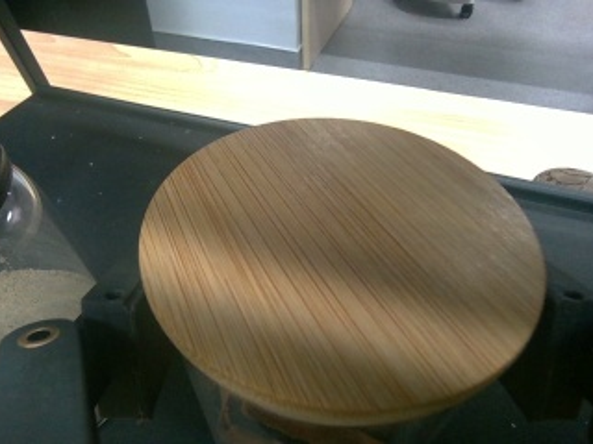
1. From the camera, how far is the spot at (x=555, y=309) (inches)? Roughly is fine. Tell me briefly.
3 inches, roughly.
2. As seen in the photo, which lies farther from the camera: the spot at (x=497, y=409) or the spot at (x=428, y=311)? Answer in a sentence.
It would be the spot at (x=497, y=409).
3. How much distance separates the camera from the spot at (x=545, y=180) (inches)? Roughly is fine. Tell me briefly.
Depth: 9 inches.
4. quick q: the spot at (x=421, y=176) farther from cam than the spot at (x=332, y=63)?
No.
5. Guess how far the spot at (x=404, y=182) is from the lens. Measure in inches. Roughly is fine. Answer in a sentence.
The spot at (x=404, y=182) sits about 3 inches away.
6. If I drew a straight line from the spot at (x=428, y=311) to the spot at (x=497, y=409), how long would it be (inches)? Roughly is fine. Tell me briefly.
Roughly 3 inches in a straight line.
